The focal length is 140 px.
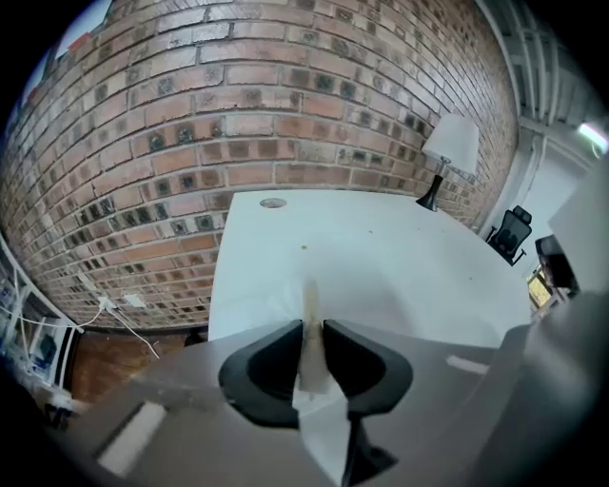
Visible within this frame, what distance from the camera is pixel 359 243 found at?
223 mm

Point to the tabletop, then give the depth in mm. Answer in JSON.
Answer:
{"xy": [399, 256], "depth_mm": 207}

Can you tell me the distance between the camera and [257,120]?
0.253 meters

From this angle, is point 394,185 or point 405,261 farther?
point 394,185

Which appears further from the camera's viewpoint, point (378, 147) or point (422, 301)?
point (378, 147)

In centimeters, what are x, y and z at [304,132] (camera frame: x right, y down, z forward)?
(-1.0, -29.4, 30.5)

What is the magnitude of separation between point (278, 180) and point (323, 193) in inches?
5.08

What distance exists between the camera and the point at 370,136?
35.2 cm

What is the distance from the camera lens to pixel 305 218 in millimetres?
267

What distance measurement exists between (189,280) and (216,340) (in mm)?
513

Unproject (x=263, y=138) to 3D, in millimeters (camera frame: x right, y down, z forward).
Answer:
(-109, -264, 284)

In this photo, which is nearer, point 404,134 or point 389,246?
point 389,246

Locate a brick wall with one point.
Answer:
[266, 94]

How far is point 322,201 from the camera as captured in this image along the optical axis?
0.342m

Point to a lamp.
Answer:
(450, 151)

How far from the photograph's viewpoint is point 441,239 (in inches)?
10.95

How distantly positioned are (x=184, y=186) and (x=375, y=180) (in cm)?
58.9

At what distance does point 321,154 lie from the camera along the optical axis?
0.354m

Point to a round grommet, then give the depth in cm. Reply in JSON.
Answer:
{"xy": [273, 203], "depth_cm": 30.6}

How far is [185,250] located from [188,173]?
9.71 inches

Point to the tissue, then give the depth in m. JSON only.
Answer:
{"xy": [307, 309], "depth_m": 0.130}

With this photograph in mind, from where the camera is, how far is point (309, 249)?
197 millimetres
